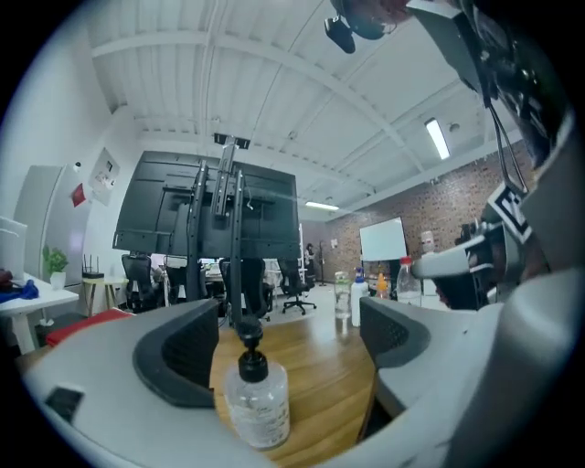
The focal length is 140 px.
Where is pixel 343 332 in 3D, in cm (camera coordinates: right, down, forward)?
(17.3, 34.7, 39.4)

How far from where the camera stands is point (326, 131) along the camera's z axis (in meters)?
2.20

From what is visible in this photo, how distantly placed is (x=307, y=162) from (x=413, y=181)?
3.19 metres

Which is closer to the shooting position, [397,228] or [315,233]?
[397,228]

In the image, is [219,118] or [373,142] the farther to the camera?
[373,142]

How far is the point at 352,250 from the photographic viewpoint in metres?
4.86

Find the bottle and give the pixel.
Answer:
(256, 402)

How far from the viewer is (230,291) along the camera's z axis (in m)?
0.69

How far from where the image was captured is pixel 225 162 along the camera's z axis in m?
0.84

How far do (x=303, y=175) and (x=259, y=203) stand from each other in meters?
3.08

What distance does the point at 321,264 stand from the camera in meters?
5.80

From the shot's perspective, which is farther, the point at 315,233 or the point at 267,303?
the point at 315,233

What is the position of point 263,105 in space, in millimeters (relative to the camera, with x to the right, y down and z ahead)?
(-432, -1898, 1653)

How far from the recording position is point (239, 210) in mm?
769

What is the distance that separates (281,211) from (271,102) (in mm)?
1854

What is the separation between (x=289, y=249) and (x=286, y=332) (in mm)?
606

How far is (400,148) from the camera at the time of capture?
2391mm

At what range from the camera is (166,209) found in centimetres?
69.2
